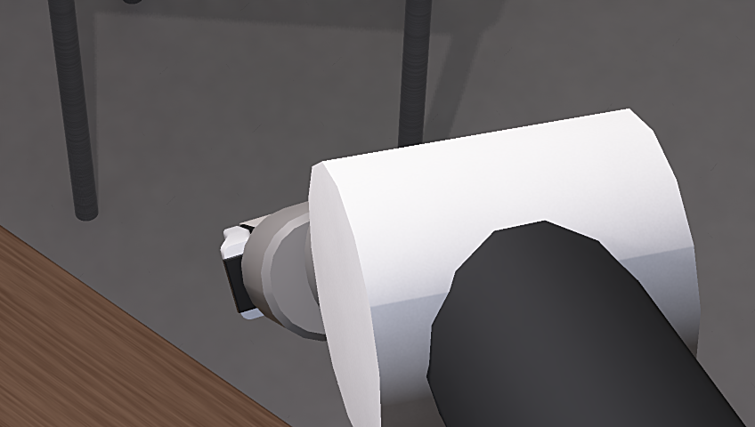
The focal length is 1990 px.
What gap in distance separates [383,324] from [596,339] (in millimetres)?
64

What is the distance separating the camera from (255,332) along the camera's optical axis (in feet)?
7.433

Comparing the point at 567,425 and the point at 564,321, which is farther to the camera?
the point at 564,321

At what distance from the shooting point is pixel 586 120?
55.0 centimetres

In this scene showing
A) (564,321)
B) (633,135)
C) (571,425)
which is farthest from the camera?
(633,135)

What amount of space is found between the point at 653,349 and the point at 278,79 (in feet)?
6.841

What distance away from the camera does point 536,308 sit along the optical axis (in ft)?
1.587

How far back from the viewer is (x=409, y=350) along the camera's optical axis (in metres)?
0.511

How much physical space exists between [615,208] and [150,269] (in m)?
1.830

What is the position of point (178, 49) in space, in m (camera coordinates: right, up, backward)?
(-0.256, 0.211, -2.565)

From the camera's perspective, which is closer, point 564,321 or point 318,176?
point 564,321

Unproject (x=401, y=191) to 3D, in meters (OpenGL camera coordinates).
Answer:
(0.006, 0.006, -0.522)

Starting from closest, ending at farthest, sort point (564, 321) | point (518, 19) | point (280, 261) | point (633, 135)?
point (564, 321)
point (633, 135)
point (280, 261)
point (518, 19)

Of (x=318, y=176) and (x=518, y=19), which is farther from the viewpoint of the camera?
(x=518, y=19)

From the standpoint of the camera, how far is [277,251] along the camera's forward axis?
66.8cm

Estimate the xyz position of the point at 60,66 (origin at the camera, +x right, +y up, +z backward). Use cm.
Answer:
(-34.7, 16.1, -217.8)

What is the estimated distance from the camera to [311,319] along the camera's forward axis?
67.1 centimetres

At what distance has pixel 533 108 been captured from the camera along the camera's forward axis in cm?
251.5

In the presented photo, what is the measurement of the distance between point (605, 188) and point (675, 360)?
7.3cm

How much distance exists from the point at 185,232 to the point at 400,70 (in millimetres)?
380

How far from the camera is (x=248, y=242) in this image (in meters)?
0.713

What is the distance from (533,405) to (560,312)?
1.23 inches

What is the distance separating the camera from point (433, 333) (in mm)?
510
